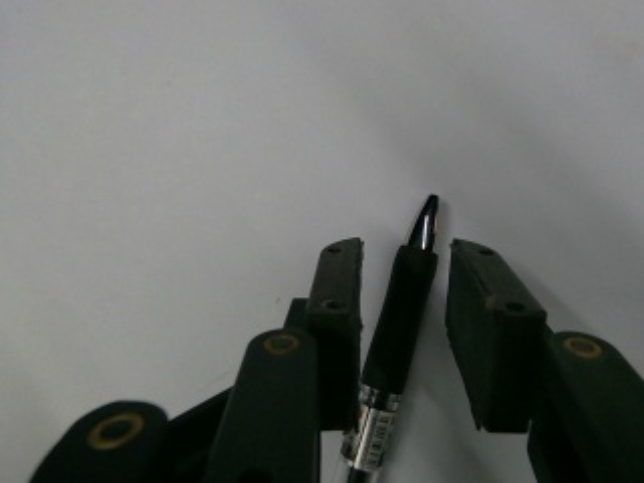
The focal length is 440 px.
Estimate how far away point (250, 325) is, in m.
0.130
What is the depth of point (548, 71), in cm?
13.2
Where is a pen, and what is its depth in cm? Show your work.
Position in the image: (389, 351)
Edges: (374, 334), (413, 345)
Apparent size = sqrt((413 - 374)^2 + (345 - 334)^2) = 41 px
Real size ≈ 1.1 cm
Distance from the camera = focal length * real size / apparent size = 440 * 1.1 / 41 = 11.8 cm
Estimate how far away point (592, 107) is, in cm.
12.8
